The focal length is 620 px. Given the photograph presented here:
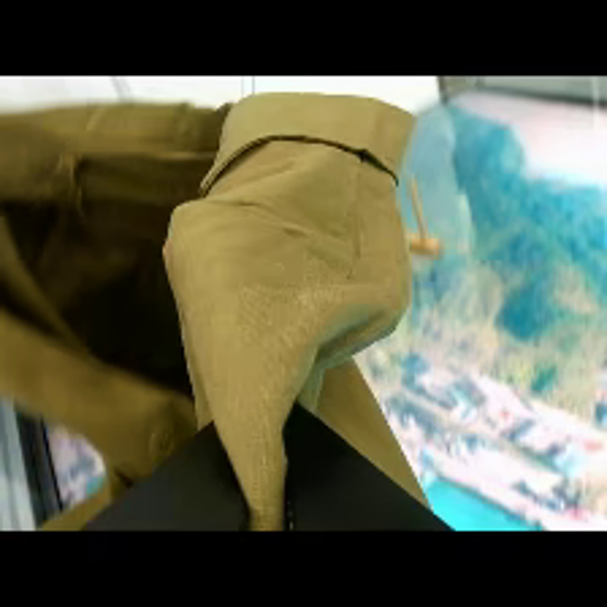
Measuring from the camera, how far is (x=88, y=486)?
0.65 m

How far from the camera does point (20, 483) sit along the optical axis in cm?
70.0

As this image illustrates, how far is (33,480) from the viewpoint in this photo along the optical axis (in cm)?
69.5

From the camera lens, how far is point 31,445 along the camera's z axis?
2.473ft

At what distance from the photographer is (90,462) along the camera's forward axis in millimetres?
689
